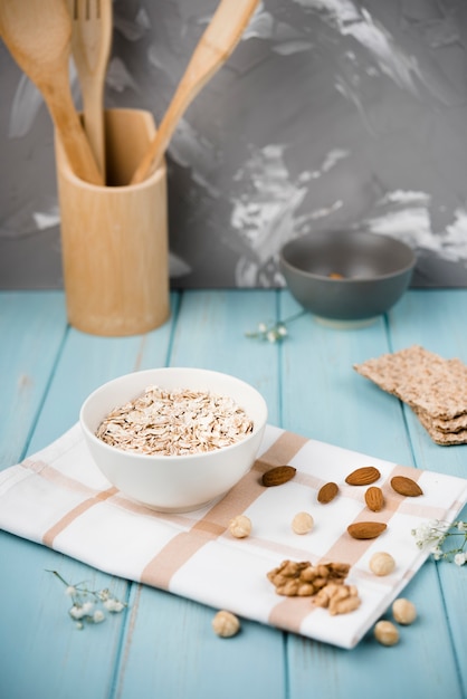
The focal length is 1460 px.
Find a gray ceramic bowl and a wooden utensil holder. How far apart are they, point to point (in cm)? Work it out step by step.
Gray ceramic bowl: pixel (346, 274), depth: about 135.4 cm
Wooden utensil holder: pixel (116, 235), depth: about 123.5 cm
Difference in the image plane: about 20.6 cm
Depth difference = 135.4 - 123.5 = 11.9 cm
Distance = sqrt(difference in the image plane^2 + depth difference^2) = sqrt(20.6^2 + 11.9^2) = 23.8 cm
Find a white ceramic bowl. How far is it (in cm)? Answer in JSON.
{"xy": [173, 470], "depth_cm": 94.5}
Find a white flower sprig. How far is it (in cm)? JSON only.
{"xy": [89, 603], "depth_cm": 92.8}
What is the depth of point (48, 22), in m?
1.155
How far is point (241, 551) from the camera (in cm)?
96.0
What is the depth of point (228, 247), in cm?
137.6
